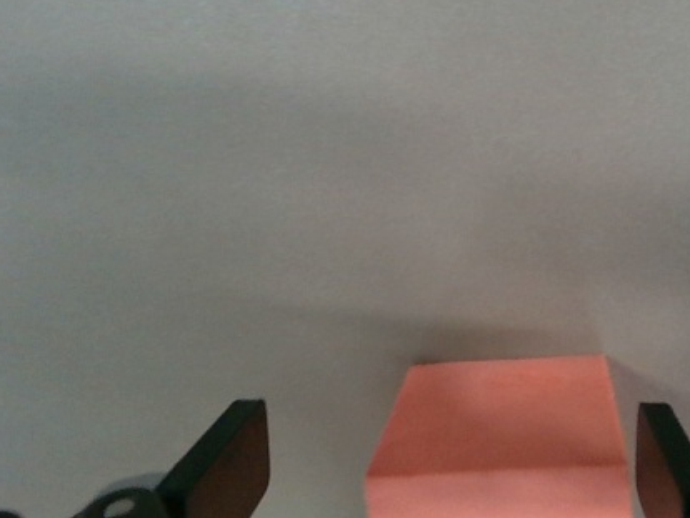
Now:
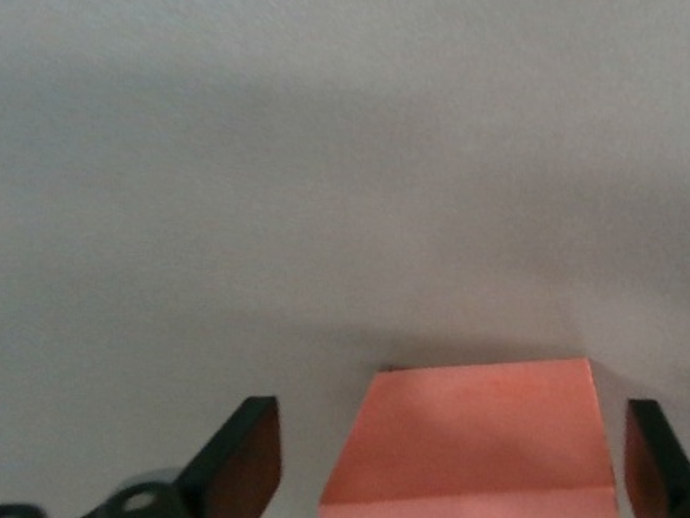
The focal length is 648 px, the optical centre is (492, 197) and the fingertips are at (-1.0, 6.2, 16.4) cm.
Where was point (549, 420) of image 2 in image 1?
[569, 408]
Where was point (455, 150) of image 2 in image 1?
[483, 163]
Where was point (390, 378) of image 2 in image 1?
[424, 371]
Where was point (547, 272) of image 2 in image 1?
[567, 275]
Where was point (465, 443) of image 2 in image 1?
[493, 427]
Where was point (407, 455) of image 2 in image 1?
[442, 436]
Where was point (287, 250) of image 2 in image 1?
[322, 251]
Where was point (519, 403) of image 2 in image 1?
[541, 393]
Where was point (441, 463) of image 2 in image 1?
[473, 443]
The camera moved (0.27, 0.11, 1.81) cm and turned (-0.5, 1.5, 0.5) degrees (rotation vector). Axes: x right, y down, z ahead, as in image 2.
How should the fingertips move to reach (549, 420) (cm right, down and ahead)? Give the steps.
Match in image 1: (569, 408)
Lens distortion: small
Corrected for the turn = (569, 408) rotated by (0.5, -1.5, -0.5) degrees = (553, 401)
Disparity in y = 401 - 420 = -19 px
Pixels from centre = 401 - 197 = 204 px
Depth = (focal length · move down - pixels from centre · move ahead) / disparity = (648 · 0.11 - 204 · 1.81) / (-19) = (71.28 - 369.24) / (-19) = -297.96 / (-19) = 15.7 cm
Right of the camera = (x - centre x) · depth / focal length = (549 - 492) · 15.7 / 648 = 1.4 cm
Down from the camera = (y - centre y) · depth / focal length = (420 - 197) · 15.7 / 648 = 5.4 cm
Offset = (right, down, depth) - fingertips = (1.4, 5.4, 15.7) - (-1.0, 6.2, 16.4) = (2.4, -0.8, -0.7) cm
Between the fingers? maybe
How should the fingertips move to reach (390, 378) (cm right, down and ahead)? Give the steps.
Match in image 1: (424, 371)
Lens distortion: small
Corrected for the turn = (424, 371) rotated by (0.5, -1.5, -0.5) degrees = (408, 366)
Disparity in x = 408 - 390 = 18 px
Pixels from centre = 408 - 492 = -84 px
Depth = (focal length · move right - pixels from centre · move ahead) / disparity = (648 · 0.27 - (-84) · 1.81) / 18 = (174.96 - (-152.04)) / 18 = 327 / 18 = 18.2 cm
Right of the camera = (x - centre x) · depth / focal length = (390 - 492) · 18.2 / 648 = -2.9 cm
Down from the camera = (y - centre y) · depth / focal length = (378 - 197) · 18.2 / 648 = 5.1 cm
Offset = (right, down, depth) - fingertips = (-2.9, 5.1, 18.2) - (-1.0, 6.2, 16.4) = (-1.9, -1.1, 1.8) cm
Between the fingers? no
